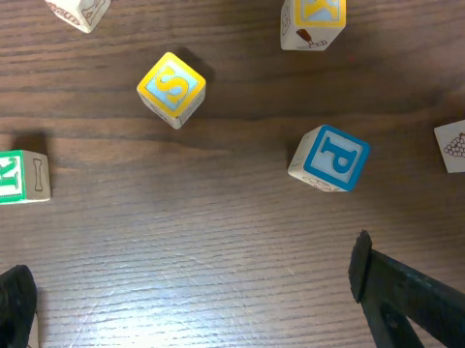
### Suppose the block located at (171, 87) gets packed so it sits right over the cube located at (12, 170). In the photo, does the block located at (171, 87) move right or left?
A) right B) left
B) left

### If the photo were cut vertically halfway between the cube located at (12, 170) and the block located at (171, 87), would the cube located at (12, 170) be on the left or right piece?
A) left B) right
A) left

